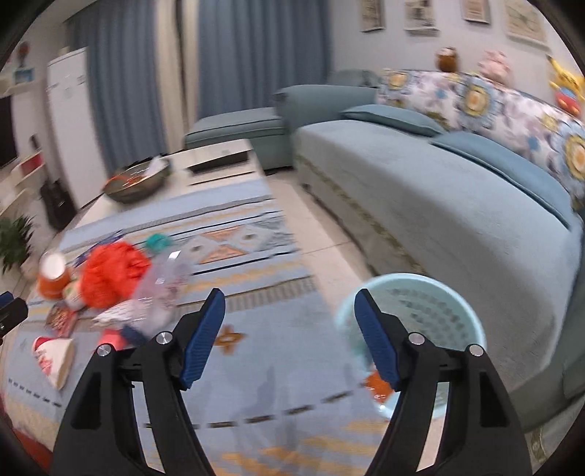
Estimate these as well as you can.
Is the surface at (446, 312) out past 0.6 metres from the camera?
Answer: No
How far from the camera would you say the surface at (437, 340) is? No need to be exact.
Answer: Somewhere near 36 centimetres.
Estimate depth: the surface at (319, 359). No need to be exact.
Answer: 22 centimetres.
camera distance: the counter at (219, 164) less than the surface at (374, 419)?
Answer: No
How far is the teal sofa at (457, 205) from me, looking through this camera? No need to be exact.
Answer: Roughly 42 centimetres.
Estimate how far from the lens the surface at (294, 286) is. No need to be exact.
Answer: I'd estimate 31 centimetres.
